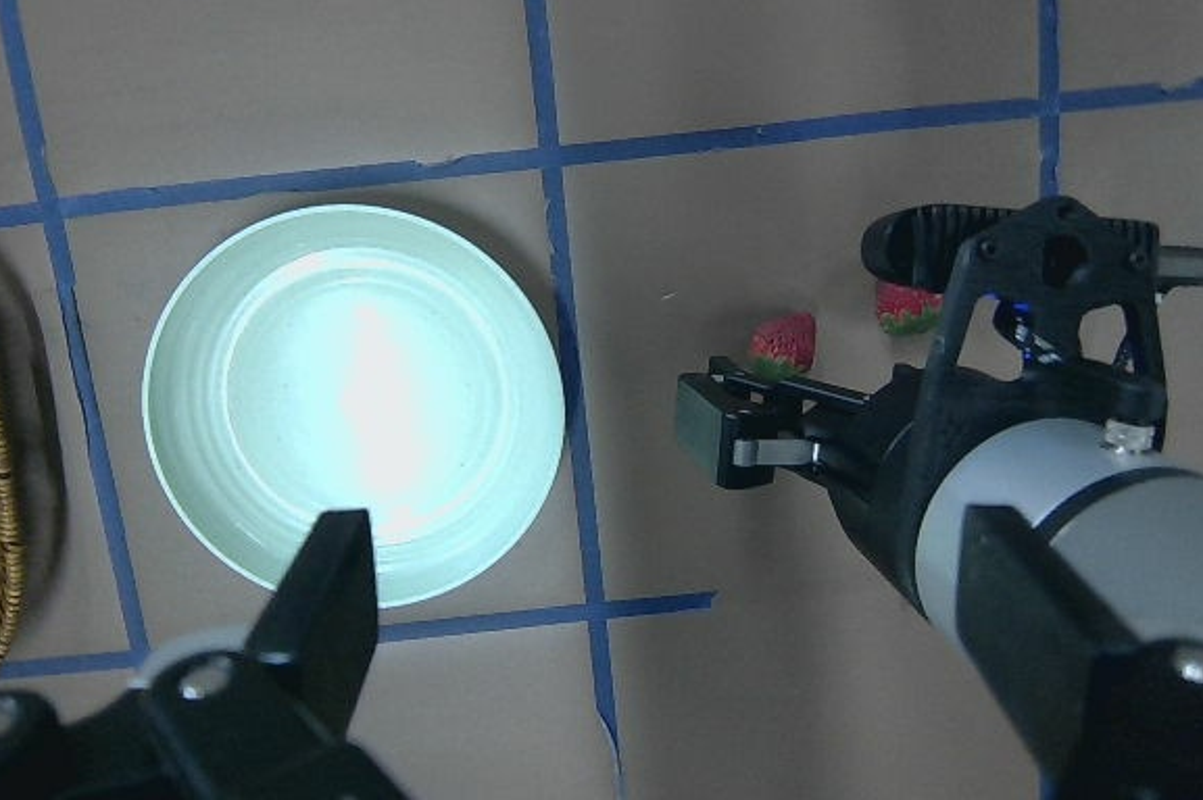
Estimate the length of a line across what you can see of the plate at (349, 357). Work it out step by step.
Actual size ≈ 19.7 cm
Edges: (144, 368), (562, 435)
Size in pixels = √((562 − 144)² + (435 − 368)²) = 423 px
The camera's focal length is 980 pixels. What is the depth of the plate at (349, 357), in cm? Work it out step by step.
Distance from the camera = focal length × actual size ÷ size in pixels = 980 × 19.7 ÷ 423 = 45.6 cm
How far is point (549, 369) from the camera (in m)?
0.459
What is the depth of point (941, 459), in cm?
27.4
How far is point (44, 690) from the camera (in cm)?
50.6
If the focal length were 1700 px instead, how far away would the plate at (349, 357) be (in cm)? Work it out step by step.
Distance from the camera = focal length × actual size ÷ size in pixels = 1700 × 19.7 ÷ 423 = 79.2 cm
